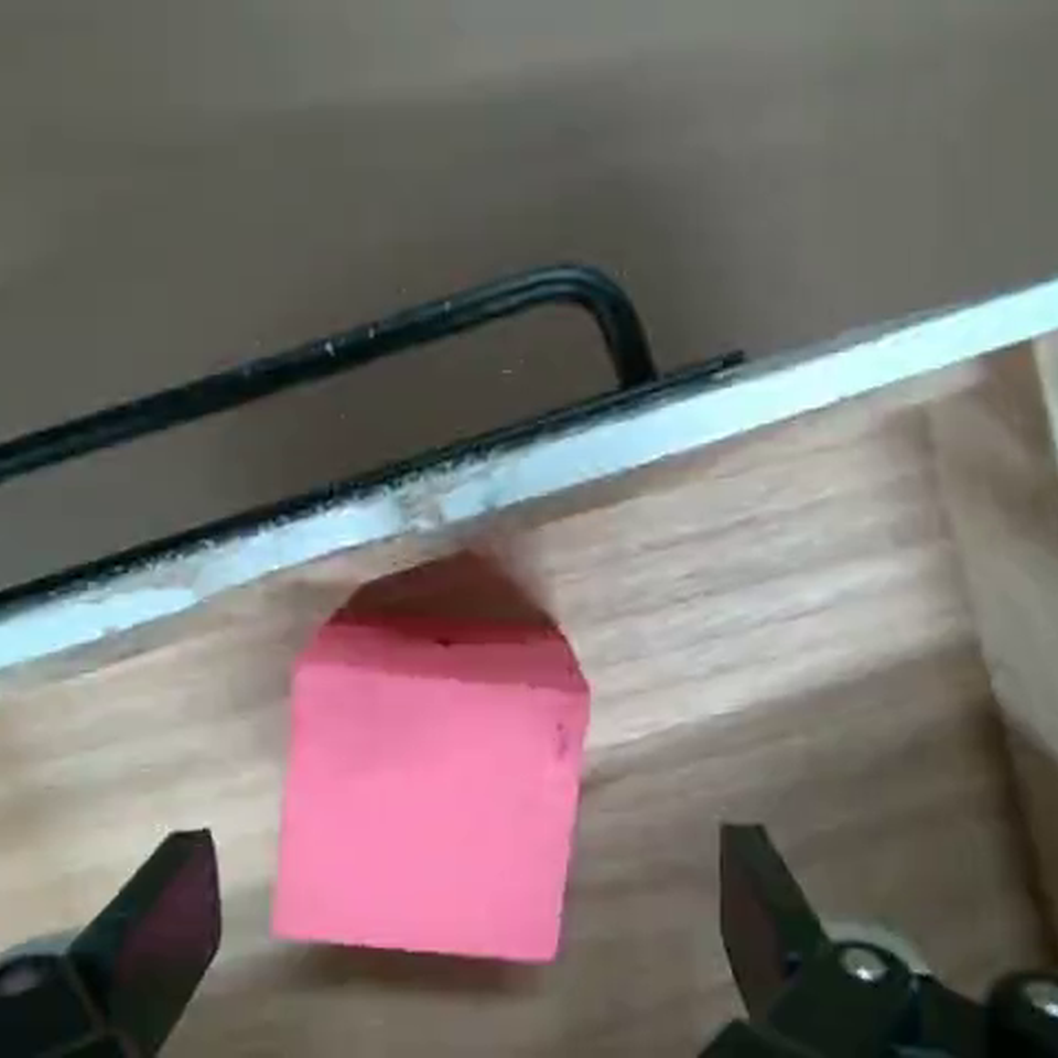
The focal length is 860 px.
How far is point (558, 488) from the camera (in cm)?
15.2
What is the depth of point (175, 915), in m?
0.12
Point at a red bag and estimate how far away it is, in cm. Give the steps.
Position in the image: (433, 750)
Endpoints: (288, 763), (578, 790)
Size in pixels = √((578 - 288)² + (790 - 763)²) = 291 px
Real size ≈ 5.8 cm
Depth = focal length · real size / size in pixels = 860 · 5.8 / 291 = 17.1 cm
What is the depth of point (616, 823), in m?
0.23
